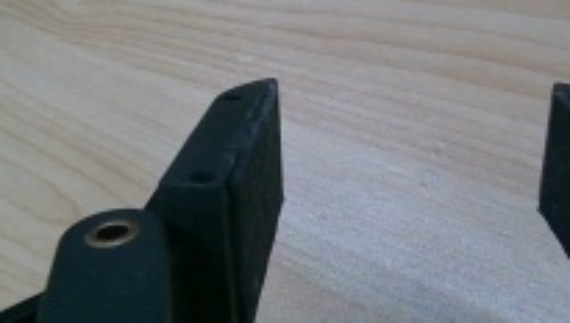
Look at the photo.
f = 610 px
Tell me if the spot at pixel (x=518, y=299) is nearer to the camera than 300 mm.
yes
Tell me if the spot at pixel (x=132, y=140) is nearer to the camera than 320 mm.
yes
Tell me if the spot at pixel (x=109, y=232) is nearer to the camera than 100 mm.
yes
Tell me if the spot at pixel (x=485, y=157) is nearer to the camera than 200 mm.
yes
